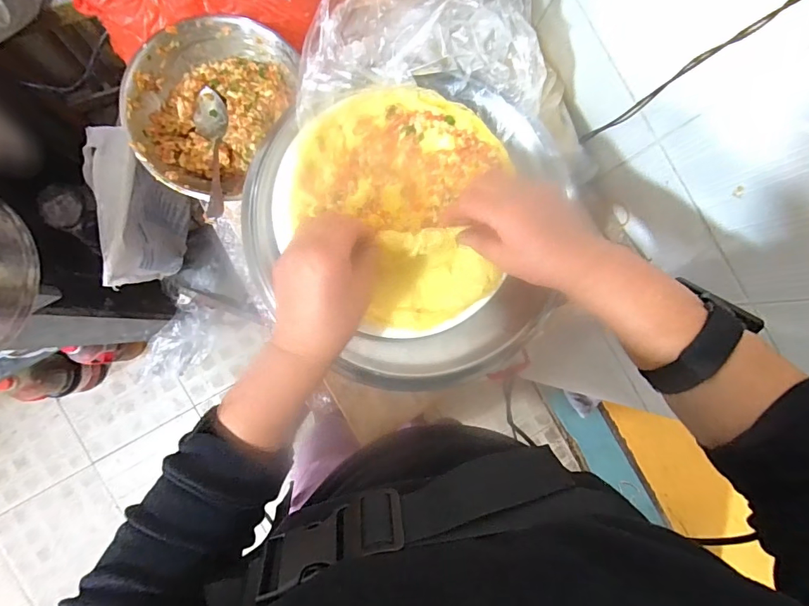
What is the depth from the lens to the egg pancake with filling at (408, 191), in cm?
39.4
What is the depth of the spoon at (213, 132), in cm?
45.1
